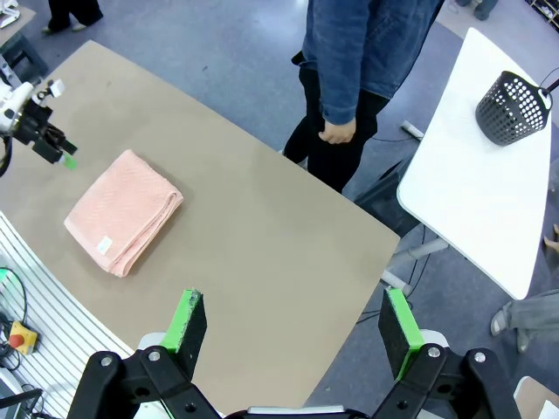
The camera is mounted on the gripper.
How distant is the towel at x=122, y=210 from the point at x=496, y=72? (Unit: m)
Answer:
1.588 m.
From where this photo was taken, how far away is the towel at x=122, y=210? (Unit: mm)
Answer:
647 mm.
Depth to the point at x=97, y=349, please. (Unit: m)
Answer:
0.717 m.
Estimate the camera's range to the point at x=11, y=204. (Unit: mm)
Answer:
651 mm.
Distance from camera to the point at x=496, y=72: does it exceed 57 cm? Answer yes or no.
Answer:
Yes.
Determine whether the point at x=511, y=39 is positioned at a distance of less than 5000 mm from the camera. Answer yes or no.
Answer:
Yes.
